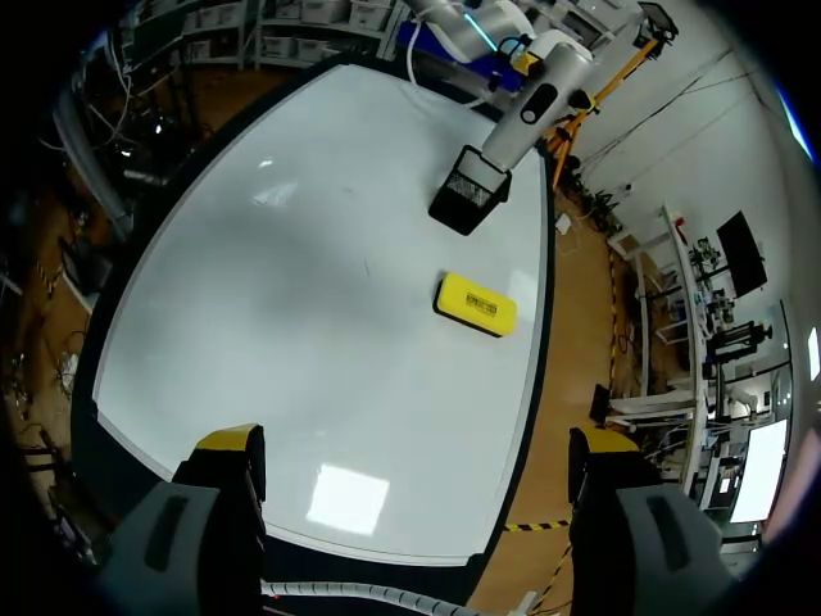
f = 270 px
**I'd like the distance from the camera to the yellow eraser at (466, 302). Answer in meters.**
0.331 m

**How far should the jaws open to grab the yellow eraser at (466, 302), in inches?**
2.1 in

